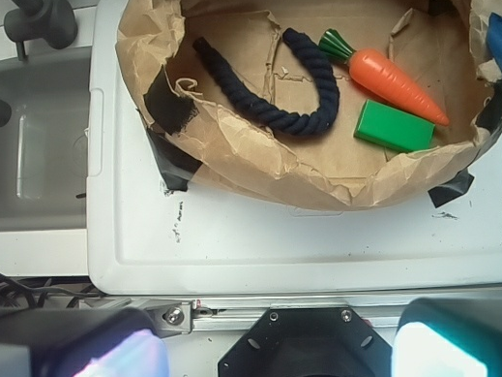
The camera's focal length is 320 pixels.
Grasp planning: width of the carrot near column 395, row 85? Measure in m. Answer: 0.028 m
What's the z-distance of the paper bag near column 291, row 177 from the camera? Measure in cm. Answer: 15.9 cm
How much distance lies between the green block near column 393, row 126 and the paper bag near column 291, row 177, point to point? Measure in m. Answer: 0.148 m
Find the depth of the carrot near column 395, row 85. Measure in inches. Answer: 10.1 in
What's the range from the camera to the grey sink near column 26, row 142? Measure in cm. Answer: 34.7 cm
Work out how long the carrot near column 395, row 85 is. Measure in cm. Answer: 12.1 cm
